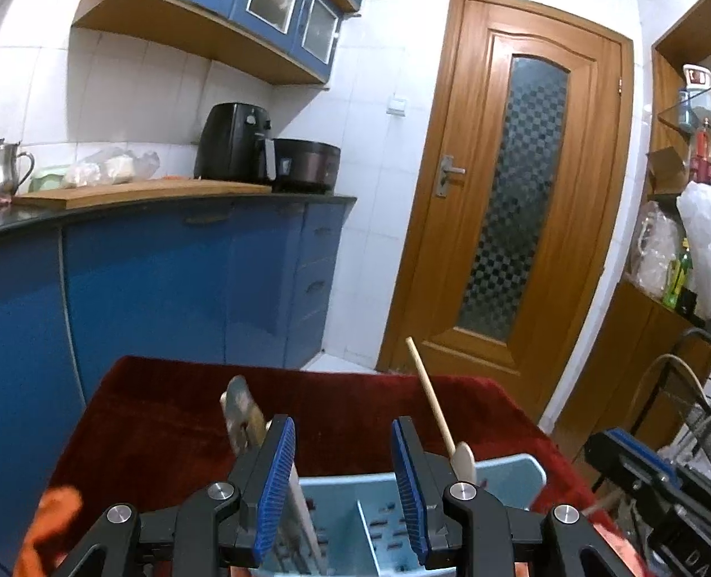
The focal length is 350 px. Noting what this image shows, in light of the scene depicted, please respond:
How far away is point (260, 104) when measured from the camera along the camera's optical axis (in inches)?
57.97

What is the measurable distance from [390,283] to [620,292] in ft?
3.270

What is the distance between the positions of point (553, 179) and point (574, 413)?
3.138 ft

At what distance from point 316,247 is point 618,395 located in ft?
4.053

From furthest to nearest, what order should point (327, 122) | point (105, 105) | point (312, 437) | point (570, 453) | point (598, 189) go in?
1. point (327, 122)
2. point (598, 189)
3. point (570, 453)
4. point (105, 105)
5. point (312, 437)

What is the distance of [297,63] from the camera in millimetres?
1160

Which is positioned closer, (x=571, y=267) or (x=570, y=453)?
(x=570, y=453)

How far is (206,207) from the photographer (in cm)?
72.6

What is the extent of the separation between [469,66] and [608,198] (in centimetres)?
79.4

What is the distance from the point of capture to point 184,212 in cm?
66.6

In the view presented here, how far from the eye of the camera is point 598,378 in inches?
41.01

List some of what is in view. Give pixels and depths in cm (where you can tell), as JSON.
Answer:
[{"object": "dark red cloth", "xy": [156, 428], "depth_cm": 29.3}, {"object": "wooden spoon", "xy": [432, 393]}, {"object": "light blue slotted utensil holder", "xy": [511, 479], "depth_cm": 20.0}, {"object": "wooden door", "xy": [516, 191], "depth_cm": 129.8}]

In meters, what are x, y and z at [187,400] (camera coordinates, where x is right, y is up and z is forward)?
(-0.192, -0.123, 0.348)

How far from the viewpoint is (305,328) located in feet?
4.885

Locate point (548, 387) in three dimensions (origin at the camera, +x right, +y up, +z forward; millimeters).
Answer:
(899, -429, 1390)

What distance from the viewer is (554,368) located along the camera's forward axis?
53.74 inches

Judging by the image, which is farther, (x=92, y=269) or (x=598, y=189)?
(x=598, y=189)

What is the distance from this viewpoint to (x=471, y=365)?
4.894ft
